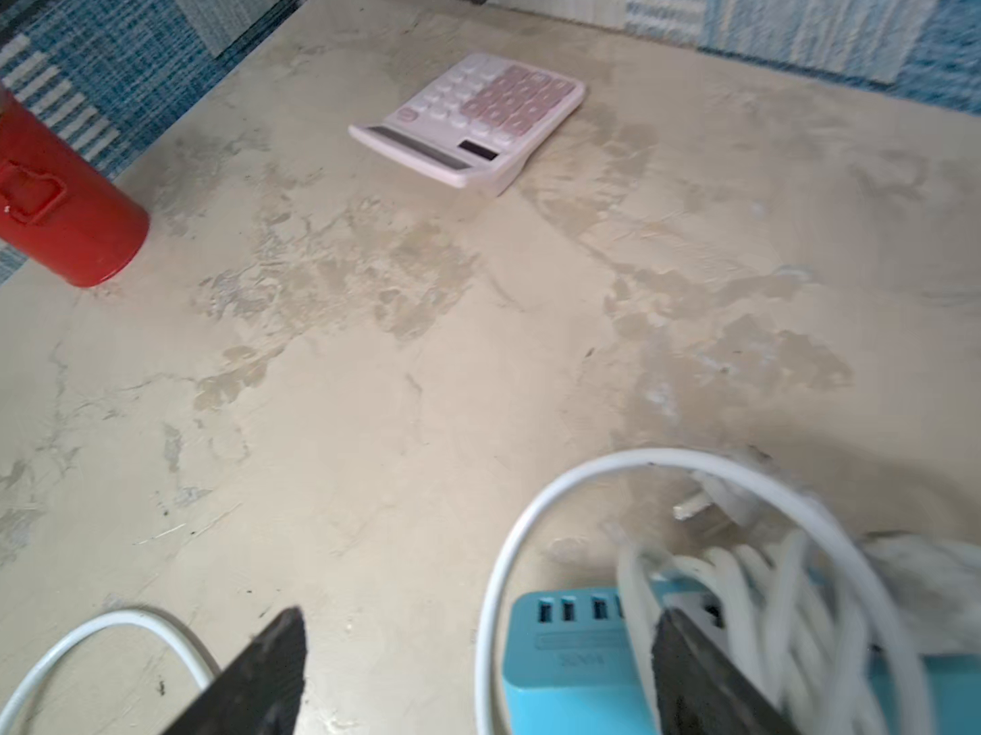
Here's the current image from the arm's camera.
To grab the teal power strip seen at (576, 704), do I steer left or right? right
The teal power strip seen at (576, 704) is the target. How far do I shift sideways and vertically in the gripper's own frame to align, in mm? right 31 and down 69
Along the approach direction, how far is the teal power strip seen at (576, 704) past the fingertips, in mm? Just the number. 29
